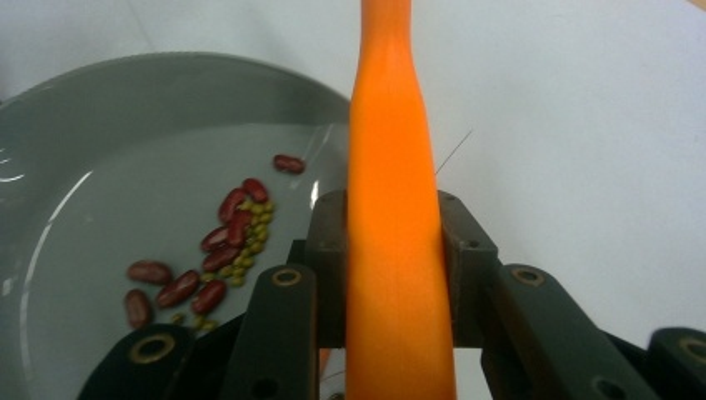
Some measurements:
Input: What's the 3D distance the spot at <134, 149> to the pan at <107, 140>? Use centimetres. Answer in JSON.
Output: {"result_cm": 1.6}
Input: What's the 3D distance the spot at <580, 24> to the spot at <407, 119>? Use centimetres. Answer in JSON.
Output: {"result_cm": 18.2}
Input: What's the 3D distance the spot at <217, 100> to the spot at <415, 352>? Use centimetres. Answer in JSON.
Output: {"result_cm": 16.5}
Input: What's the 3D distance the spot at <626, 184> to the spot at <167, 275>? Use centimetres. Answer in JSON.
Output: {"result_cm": 20.7}
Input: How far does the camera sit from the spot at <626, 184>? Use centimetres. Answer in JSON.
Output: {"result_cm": 16.5}
